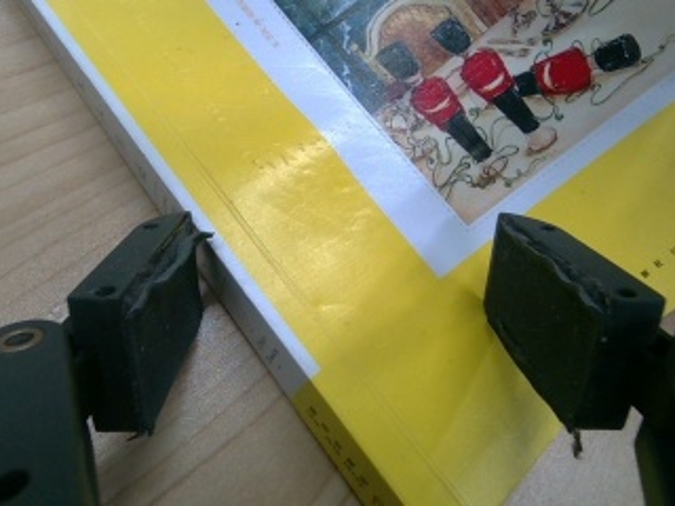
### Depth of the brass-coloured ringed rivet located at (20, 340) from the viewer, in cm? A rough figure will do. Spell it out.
six centimetres

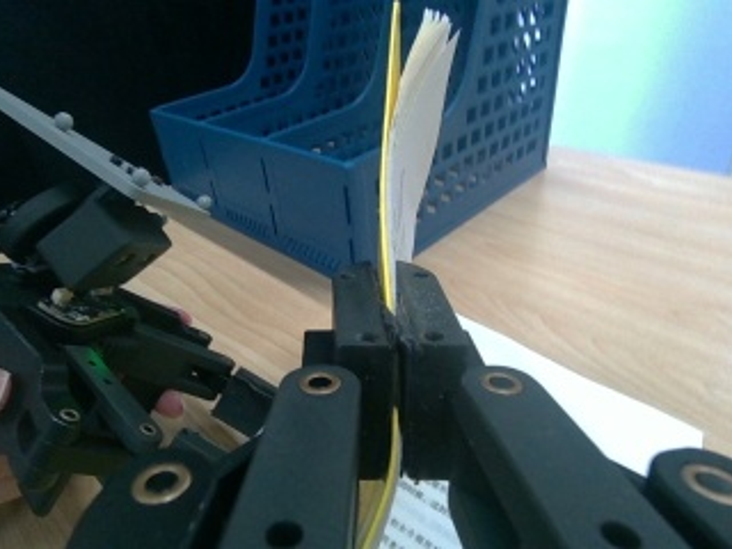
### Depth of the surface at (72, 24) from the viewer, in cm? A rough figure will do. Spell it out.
eighty-nine centimetres

